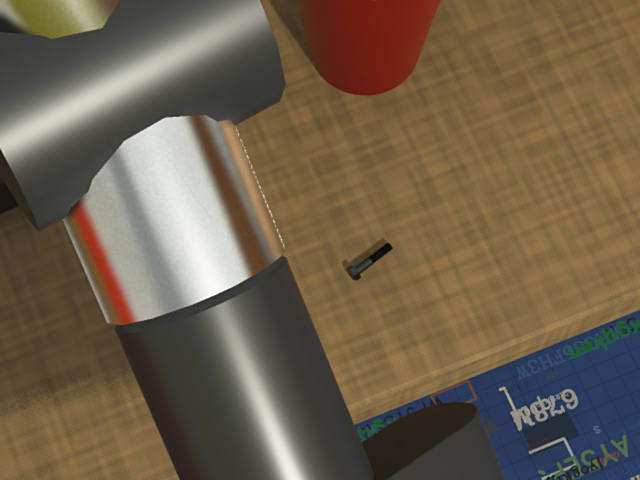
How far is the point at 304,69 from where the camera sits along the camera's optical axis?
0.72 m

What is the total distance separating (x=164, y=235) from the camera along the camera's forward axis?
40.7 cm

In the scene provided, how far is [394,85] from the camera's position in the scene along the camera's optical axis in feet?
2.35

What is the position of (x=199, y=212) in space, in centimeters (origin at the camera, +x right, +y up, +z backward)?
(-3.2, 0.7, -40.9)

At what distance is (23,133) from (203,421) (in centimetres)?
9.2

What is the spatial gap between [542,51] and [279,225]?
151mm

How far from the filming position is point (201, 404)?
0.42 metres

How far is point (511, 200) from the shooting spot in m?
0.70

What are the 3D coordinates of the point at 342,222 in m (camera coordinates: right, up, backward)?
(0.010, 0.008, -0.694)

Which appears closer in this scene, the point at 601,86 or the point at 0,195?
the point at 0,195

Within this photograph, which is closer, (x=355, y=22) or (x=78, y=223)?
(x=78, y=223)

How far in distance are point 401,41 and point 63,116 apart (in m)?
0.30

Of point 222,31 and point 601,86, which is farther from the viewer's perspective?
point 601,86

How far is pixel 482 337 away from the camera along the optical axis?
67.5cm

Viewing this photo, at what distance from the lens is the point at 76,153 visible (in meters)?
0.40

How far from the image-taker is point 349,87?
712mm

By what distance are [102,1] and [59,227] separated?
0.31 metres
